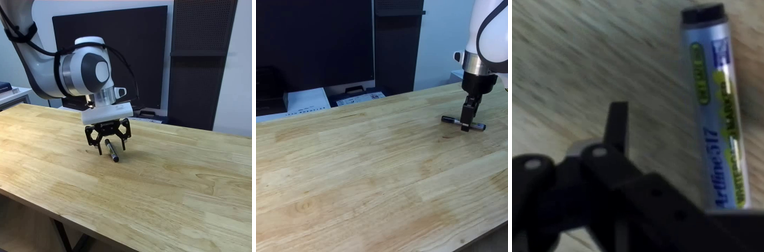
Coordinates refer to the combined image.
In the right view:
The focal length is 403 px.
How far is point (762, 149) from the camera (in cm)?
17.8
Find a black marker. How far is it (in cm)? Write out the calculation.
Location: (719, 107)
Endpoints: (697, 110), (738, 104)
Span in the image = √((738 − 697)² + (110 − 104)²) = 41 px
Actual span ≈ 1.6 cm
Distance = focal length × actual span / span in the image = 403 × 1.6 / 41 = 15.7 cm
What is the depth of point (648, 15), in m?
0.166
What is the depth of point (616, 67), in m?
0.172
